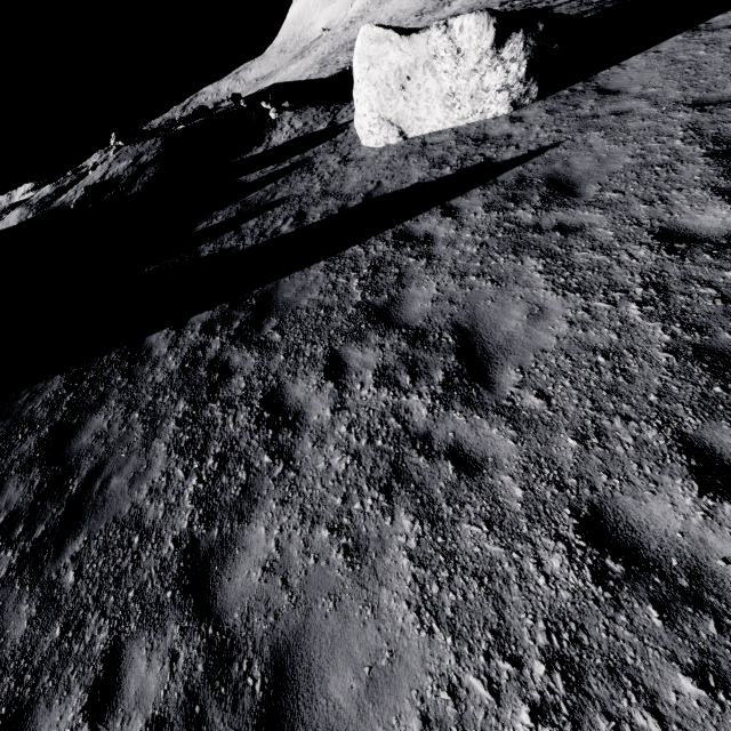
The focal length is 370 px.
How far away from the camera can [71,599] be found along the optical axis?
4.25 m

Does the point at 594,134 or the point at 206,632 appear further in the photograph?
the point at 594,134

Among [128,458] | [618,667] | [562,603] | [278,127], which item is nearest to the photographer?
[618,667]

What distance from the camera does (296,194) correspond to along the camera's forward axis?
423 inches

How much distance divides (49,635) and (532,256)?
7.69 m

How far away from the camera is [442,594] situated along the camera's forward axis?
10.2ft

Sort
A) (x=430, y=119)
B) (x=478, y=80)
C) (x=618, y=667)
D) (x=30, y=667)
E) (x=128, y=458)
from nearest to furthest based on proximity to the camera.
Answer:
1. (x=618, y=667)
2. (x=30, y=667)
3. (x=128, y=458)
4. (x=478, y=80)
5. (x=430, y=119)

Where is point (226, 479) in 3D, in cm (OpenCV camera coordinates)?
(-177, 145, 465)

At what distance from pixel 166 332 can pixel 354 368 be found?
4583 mm

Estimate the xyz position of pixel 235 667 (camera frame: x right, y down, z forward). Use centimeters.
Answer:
(-116, 270, 327)

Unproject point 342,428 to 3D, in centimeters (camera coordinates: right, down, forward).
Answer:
(-29, 79, 457)

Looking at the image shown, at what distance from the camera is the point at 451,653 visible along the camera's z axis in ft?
9.27

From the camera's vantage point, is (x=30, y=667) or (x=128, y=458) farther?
(x=128, y=458)

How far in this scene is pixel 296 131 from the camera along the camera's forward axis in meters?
16.3

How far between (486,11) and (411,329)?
8.18 metres

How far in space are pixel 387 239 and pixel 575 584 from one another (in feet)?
20.3

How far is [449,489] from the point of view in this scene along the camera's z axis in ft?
11.9

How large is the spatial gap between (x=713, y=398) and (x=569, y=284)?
208cm

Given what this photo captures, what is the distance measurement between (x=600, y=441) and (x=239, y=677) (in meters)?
3.90

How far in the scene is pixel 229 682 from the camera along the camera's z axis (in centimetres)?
321

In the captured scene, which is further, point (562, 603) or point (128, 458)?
point (128, 458)

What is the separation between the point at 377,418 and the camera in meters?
4.49

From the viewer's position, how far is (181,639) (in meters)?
3.59
